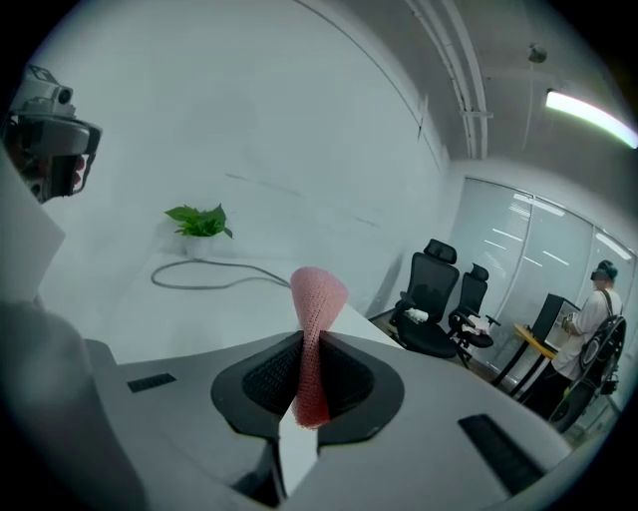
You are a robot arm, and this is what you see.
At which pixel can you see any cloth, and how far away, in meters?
(316, 317), 0.105 m
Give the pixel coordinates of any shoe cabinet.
I can't find the shoe cabinet in this picture.
